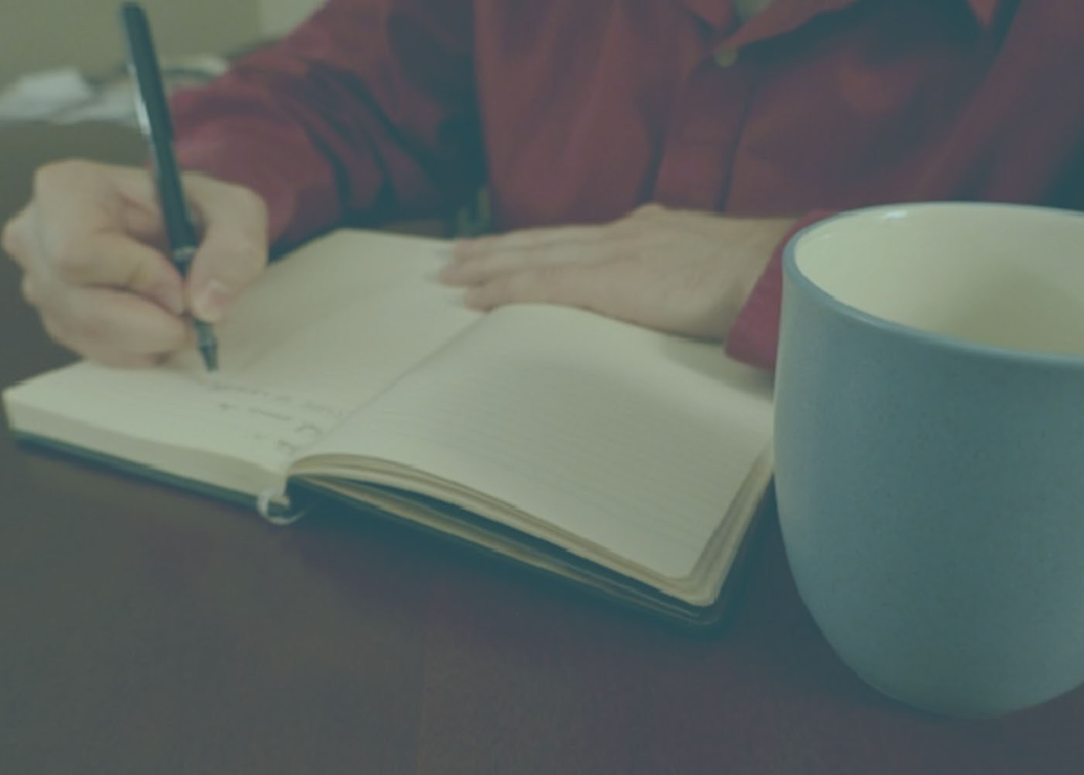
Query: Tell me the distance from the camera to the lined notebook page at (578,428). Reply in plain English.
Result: The camera's distance to the lined notebook page at (578,428) comes out to 36.1 centimetres.
